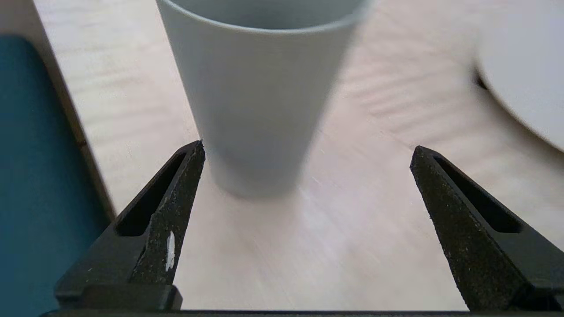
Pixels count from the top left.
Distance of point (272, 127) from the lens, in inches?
4.9 inches from the camera.

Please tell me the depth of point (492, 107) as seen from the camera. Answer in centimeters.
Maybe 24.4 centimeters.

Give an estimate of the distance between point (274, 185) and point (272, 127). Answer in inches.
About 2.0 inches apart.

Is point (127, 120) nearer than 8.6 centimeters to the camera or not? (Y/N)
N.

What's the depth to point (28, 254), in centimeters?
Roughly 39.7 centimeters.

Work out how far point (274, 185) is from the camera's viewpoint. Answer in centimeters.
Depth: 16.6 centimeters.

